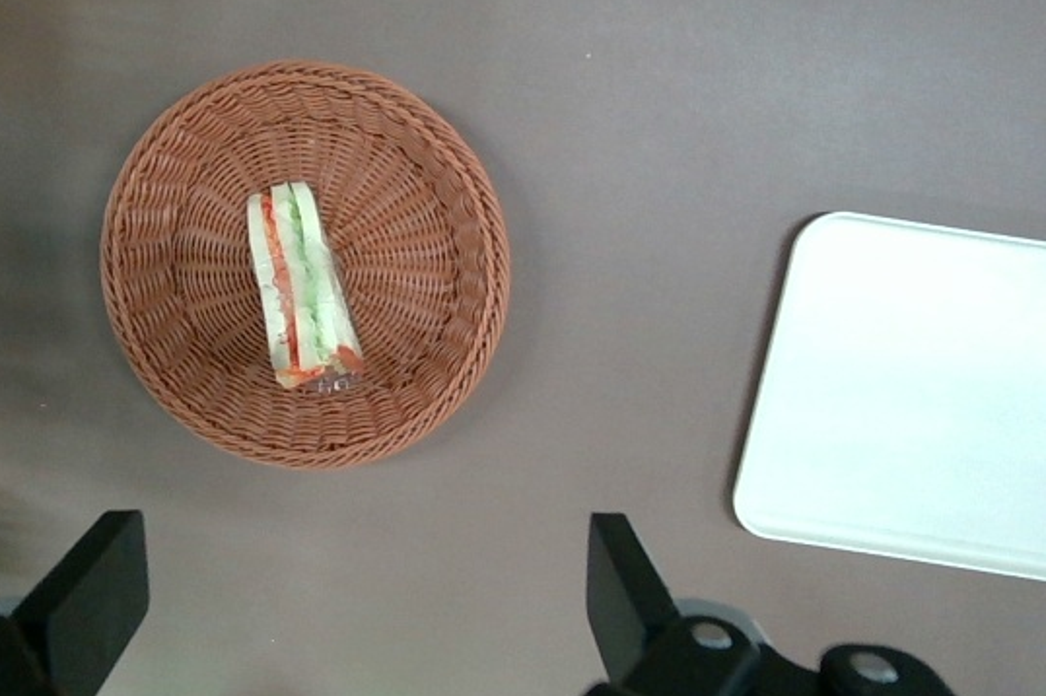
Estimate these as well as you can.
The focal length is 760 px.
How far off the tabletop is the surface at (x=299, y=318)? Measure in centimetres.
10.0 centimeters.
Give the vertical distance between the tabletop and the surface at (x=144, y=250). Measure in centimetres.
2.8 centimeters.
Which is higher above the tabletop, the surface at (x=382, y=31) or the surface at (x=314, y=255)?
The surface at (x=314, y=255).
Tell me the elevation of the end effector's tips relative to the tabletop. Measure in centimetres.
42.4 centimeters.
